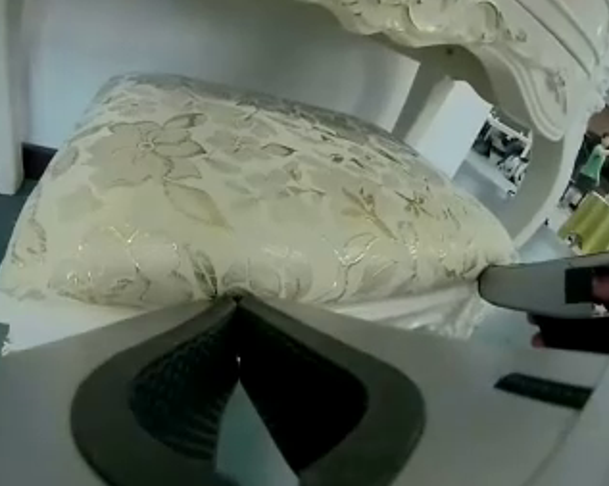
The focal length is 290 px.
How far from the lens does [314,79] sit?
58.9cm

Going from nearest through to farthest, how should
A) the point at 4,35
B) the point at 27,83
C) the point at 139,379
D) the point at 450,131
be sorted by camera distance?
the point at 139,379
the point at 4,35
the point at 27,83
the point at 450,131

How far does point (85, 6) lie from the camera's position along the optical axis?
0.299m

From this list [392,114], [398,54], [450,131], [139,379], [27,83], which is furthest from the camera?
[450,131]

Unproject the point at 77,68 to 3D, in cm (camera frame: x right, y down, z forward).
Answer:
(-43.4, -32.5, 37.6)

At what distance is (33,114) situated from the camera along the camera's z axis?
1.319ft

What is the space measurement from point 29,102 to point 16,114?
65mm

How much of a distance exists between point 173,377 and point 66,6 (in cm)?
62.1

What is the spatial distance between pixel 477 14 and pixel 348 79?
476mm

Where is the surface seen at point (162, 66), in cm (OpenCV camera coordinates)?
(-27.0, -34.1, 44.4)

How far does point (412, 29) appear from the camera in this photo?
0.595ft

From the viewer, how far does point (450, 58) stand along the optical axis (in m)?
0.511

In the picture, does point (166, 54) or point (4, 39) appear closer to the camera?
point (4, 39)

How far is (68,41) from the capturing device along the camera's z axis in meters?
0.330

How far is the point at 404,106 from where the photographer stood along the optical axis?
0.676 meters

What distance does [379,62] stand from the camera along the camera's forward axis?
0.609 m

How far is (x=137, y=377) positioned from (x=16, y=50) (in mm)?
607

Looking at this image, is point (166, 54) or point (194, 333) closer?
point (194, 333)

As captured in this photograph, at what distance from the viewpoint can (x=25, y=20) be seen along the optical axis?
26.1cm

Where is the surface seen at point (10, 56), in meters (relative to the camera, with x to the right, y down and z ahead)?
(-0.495, -0.293, 0.258)

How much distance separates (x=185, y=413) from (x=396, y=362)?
0.204ft

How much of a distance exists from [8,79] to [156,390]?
1.962 feet

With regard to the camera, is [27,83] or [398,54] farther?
[398,54]
